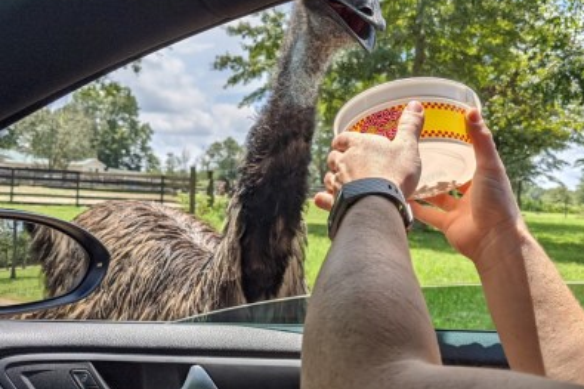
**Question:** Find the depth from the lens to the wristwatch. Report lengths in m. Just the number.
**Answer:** 1.22

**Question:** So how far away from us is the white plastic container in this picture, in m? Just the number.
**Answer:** 1.38

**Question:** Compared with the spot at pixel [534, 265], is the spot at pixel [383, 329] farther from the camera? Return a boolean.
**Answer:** false

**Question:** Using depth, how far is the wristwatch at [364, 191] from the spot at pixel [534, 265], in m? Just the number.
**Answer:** 0.27

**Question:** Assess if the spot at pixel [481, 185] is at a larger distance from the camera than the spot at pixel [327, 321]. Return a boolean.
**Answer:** true

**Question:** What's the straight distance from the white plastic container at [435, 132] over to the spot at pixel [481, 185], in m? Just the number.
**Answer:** 0.09

